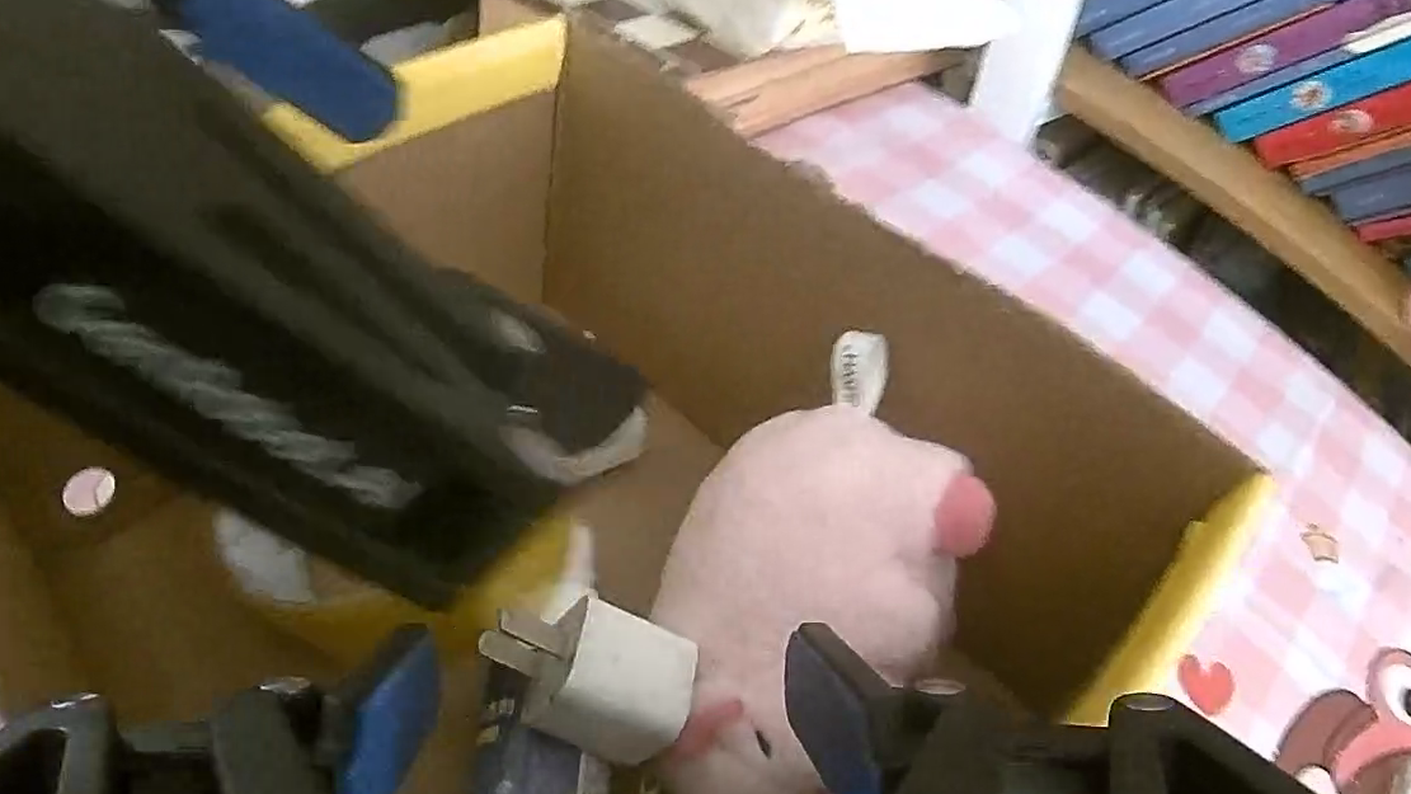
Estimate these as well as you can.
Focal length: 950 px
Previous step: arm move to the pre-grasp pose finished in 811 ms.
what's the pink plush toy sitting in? It's in the cardboard box.
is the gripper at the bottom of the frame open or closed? The gripper is open.
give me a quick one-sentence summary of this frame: A wrist camera looks down into a cardboard box with yellow edges holding a pink plush toy, with a white plug adapter in front of it, a dark arm-like object across the left and a pink checked cloth and books behind.
Could you tell me how long the white plug adapter near 615,672 is in the real world in cm? A rough figure will do. Number only. 5
If you stretched a string from the white plug adapter near 615,672 straight to the pink plush toy near 824,551, how long would it be in cm? A rough figure will do. Number only. 6
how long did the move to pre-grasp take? 811 ms
Where along the depth axis is the pink plush toy near 824,551, counting from the camera in cm? A rough figure will do. Number only. 21
